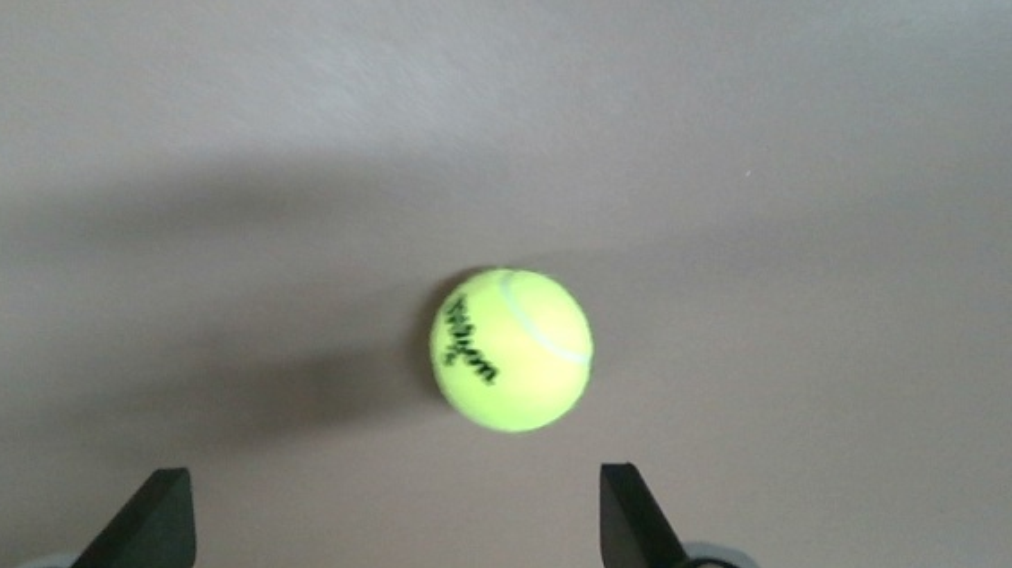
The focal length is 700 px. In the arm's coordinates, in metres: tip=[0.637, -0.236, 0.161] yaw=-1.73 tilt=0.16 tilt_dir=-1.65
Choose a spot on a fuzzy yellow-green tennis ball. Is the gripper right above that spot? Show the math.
Fuzzy yellow-green tennis ball: at (513, 346)
Spot straight below the gripper: (362, 322)
Gap right in the picture ~ 0.057 m
Gap up in the picture ~ 0.000 m
Picture right, in the arm's axes = (cos(yaw), sin(yaw)) = (cos(-1.73), sin(-1.73)) = (-0.159, -0.987)
Picture up, in the arm's axes = (-sin(yaw), cos(yaw)) = (0.987, -0.159)
Move = gap right * picture right + gap up * picture up = 0.057 * (-0.159, -0.987) + 0.000 * (0.987, -0.159) = (-0.009, -0.056) m
Target = tip + move = (0.637, -0.236) + (-0.009, -0.056) = (0.628, -0.292) m
Distance to move = sqrt((-0.009)**2 + (-0.056)**2) = 0.057 m
Lined up (within 0.02 m)? 0.057 >= 0.02, so no
